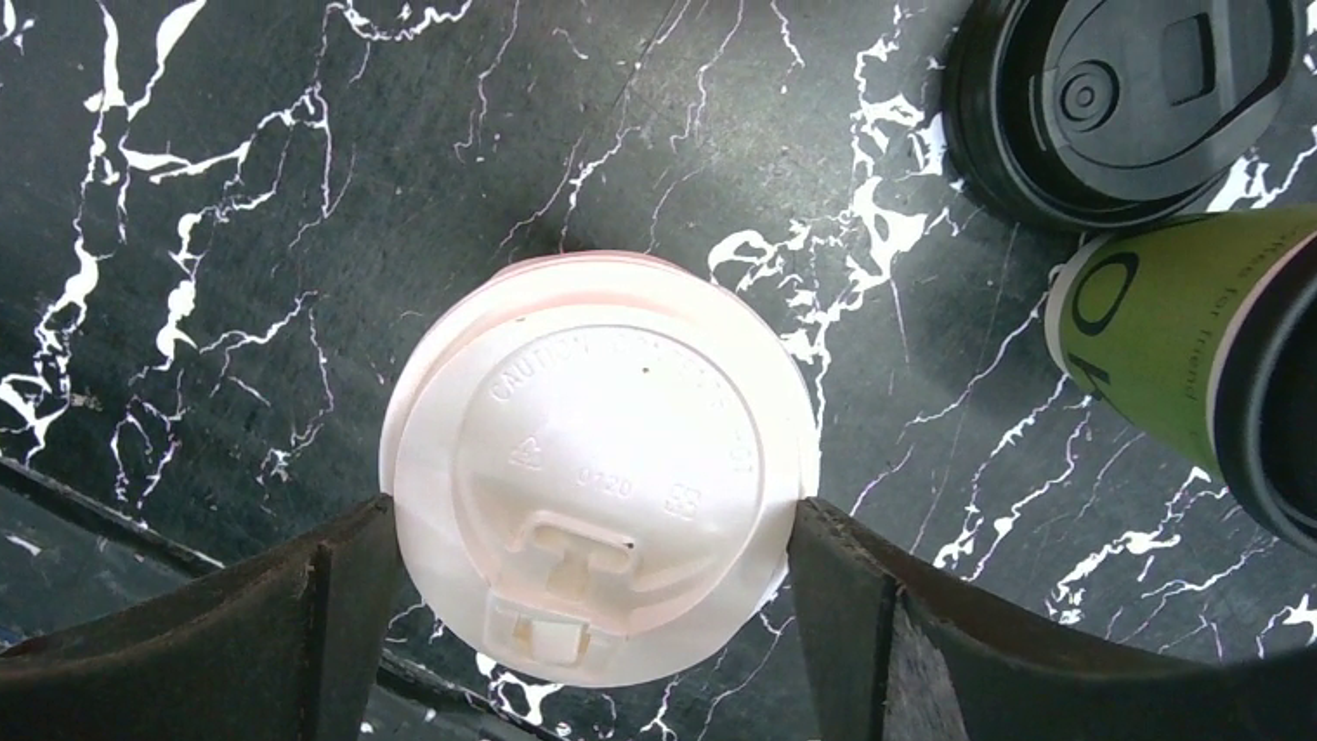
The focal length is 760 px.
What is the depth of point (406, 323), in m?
0.27
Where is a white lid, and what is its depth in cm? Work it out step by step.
Pixel: (601, 443)
Endpoints: (520, 670), (669, 265)
Size in pixels = sqrt((669 - 520)^2 + (670 - 265)^2) = 432 px
Actual size ≈ 8.5 cm
Distance = focal length * actual size / size in pixels = 760 * 8.5 / 432 = 15.0 cm
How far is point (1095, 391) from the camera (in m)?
0.24
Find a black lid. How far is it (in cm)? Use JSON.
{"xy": [1113, 96], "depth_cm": 21.1}
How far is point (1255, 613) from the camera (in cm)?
30.5
